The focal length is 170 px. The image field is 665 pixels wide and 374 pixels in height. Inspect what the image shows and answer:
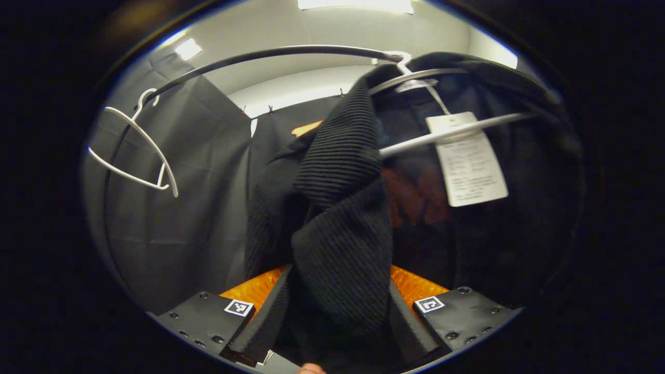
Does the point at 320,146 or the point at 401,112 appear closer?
the point at 320,146

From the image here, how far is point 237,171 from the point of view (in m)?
0.876

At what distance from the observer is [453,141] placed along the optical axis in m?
0.101

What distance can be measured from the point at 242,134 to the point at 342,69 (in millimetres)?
1538

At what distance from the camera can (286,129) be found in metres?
1.020

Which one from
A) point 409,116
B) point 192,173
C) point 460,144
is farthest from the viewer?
point 192,173

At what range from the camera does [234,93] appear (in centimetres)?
170.1

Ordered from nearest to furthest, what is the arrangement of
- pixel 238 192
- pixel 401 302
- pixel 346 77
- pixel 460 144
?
pixel 401 302 < pixel 460 144 < pixel 238 192 < pixel 346 77

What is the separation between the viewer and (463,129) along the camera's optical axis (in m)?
0.089

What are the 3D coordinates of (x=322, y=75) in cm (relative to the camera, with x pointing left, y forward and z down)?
(11.5, 152.9, -154.5)

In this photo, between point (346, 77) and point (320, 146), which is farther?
point (346, 77)

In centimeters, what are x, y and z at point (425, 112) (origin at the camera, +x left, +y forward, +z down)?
(-8.8, 12.4, -8.3)

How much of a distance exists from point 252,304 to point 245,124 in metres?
1.298

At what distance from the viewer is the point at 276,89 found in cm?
155.9

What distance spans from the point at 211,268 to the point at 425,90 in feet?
3.065

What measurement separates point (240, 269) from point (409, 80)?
0.986 meters

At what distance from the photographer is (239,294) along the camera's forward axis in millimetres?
70

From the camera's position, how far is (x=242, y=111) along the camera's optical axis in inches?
39.44

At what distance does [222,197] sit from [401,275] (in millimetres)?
886

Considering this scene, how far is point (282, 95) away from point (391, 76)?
179.2 cm

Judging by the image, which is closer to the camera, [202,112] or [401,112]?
[401,112]

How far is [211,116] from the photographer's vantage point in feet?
2.253

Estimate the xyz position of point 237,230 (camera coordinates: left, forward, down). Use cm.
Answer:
(50.3, 74.8, 24.8)
